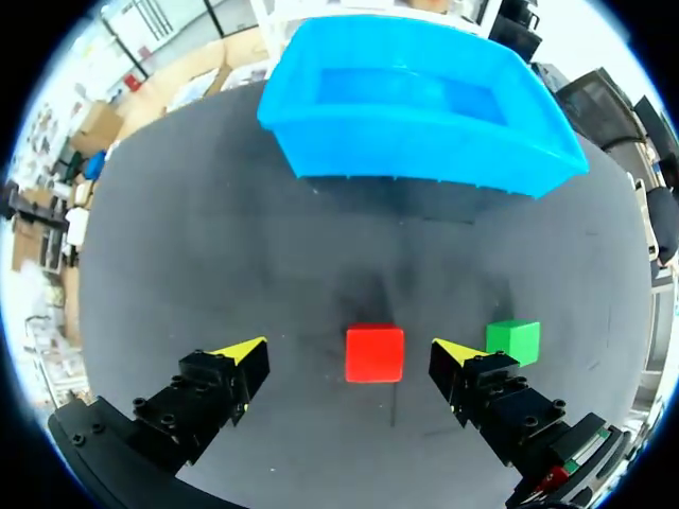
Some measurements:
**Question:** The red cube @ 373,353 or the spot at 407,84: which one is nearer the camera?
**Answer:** red cube @ 373,353

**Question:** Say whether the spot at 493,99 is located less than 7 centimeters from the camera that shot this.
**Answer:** no

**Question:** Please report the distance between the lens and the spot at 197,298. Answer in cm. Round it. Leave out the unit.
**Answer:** 14

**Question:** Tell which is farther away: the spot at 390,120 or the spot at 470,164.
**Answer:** spot at 470,164

